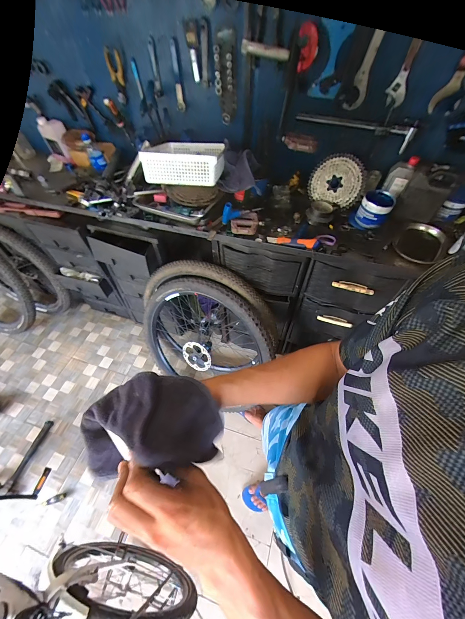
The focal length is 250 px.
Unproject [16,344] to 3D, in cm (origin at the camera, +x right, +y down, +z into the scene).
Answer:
(-141.5, 22.8, 162.7)

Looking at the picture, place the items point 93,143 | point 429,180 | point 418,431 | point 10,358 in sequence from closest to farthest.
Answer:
point 418,431, point 429,180, point 93,143, point 10,358

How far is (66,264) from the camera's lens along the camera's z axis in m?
1.39

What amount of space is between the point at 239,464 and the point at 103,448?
111.3cm

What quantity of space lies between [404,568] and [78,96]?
156.1cm

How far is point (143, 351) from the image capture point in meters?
1.60

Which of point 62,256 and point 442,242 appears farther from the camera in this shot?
point 62,256

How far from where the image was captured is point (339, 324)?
1.05 meters

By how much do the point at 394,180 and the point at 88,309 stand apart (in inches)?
74.03

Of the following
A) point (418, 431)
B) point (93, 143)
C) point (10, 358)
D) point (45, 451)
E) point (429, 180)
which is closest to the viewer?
point (418, 431)

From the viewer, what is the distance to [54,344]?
1.63m

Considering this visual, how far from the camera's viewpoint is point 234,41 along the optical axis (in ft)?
2.44

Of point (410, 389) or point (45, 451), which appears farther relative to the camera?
point (45, 451)

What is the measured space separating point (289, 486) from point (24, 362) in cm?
182.4

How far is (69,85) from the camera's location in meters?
1.00

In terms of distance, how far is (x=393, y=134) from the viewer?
0.85 m

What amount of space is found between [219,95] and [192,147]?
7.64 inches

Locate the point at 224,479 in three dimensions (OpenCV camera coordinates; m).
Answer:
(-0.038, 0.822, 1.198)

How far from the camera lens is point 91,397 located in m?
1.44

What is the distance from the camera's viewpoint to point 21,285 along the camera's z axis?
1410mm

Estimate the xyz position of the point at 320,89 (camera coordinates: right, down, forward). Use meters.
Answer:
(0.308, -0.769, 0.867)

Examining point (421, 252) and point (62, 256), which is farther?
point (62, 256)

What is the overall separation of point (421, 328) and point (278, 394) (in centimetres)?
22.6
